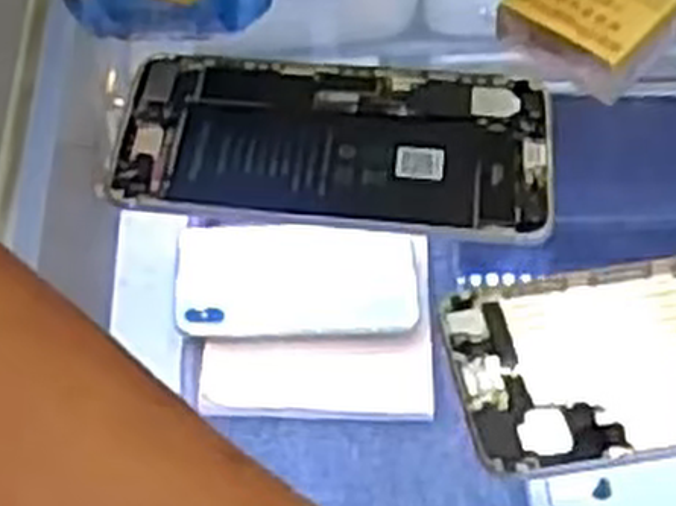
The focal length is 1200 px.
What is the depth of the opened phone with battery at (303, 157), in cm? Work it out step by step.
Opposite edges: (119, 131), (551, 163)
Real size ≈ 16.1 cm
Size in the image = sqrt((551 - 119)^2 + (163 - 131)^2) = 433 px
Depth = focal length * real size / size in the image = 1200 * 16.1 / 433 = 44.6 cm
